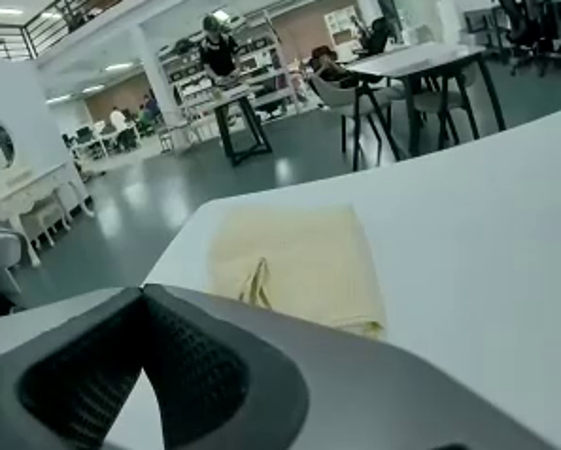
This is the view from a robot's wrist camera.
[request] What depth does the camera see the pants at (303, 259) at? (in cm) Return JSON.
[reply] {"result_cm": 49.4}
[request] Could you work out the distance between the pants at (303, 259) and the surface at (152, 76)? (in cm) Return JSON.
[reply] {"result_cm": 474.4}
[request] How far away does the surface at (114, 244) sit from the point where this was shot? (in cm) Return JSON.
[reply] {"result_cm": 225.5}
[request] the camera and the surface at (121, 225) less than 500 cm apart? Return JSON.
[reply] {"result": true}
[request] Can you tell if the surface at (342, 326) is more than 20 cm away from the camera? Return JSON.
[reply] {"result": true}
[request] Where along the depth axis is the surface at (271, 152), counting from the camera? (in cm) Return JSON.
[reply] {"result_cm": 332.5}
